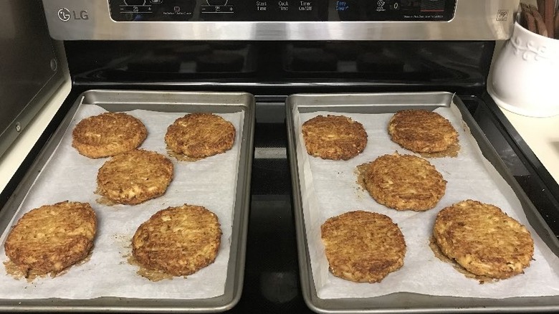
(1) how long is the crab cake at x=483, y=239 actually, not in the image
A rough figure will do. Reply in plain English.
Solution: At full length, the crab cake at x=483, y=239 measures close to 5 inches.
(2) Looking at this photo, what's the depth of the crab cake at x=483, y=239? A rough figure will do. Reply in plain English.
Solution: Seen from the camera, the crab cake at x=483, y=239 lies at a depth of 33 inches.
